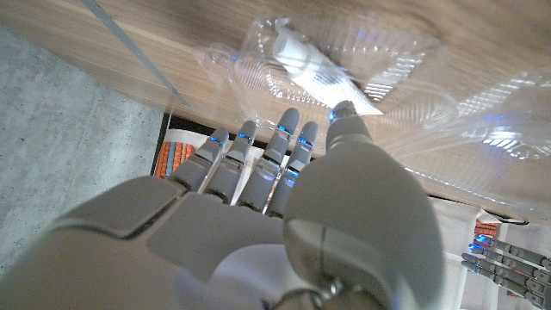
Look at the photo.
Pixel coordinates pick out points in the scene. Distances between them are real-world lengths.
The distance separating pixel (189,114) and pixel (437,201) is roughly ninety-four centimetres.
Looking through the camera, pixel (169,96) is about forty-one centimetres away.
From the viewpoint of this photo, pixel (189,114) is fifty-five centimetres away.
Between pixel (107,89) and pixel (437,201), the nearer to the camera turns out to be pixel (107,89).
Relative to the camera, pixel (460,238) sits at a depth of seventy-one centimetres.
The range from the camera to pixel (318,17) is eleven centimetres.
